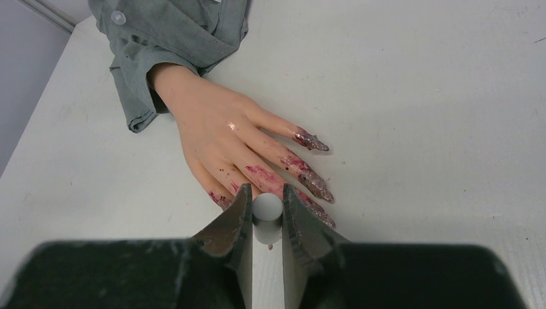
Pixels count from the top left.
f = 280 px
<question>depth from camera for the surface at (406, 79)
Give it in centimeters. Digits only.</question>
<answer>20.7</answer>
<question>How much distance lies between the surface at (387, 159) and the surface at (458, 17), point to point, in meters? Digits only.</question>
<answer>0.123</answer>
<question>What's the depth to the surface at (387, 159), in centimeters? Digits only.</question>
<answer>19.1</answer>
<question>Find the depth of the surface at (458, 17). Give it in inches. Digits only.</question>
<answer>8.1</answer>
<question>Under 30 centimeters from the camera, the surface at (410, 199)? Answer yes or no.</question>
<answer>Yes.</answer>
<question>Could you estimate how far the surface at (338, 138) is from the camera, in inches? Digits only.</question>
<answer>8.5</answer>
